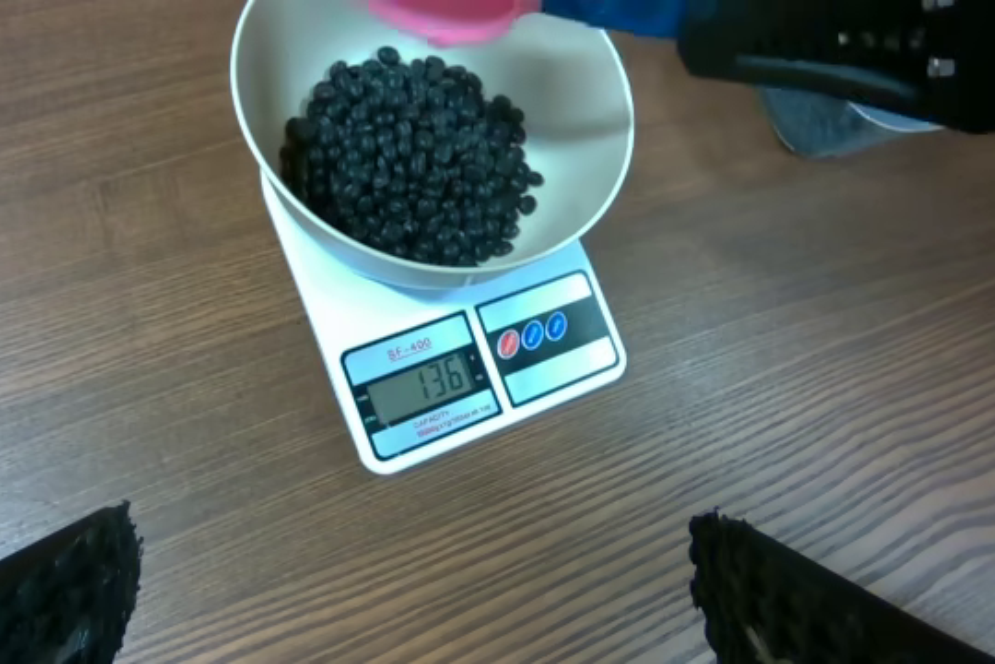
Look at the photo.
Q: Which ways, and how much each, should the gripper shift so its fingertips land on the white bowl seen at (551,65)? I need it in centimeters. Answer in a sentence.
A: The fingertips need to go 6.0 cm right, 6.2 cm up and 25.1 cm forward.
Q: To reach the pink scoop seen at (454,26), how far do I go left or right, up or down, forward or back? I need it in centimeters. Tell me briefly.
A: About 0.9 cm right, 7.7 cm up and 16.9 cm forward.
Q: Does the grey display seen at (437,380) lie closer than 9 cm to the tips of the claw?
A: No.
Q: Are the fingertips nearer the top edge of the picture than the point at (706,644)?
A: Yes.
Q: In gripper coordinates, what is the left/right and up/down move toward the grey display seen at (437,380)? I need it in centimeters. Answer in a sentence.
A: To line the gripper up with the grey display seen at (437,380) in its own frame, it should move 0.4 cm right and 7.8 cm down.
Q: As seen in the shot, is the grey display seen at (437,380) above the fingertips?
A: Yes.
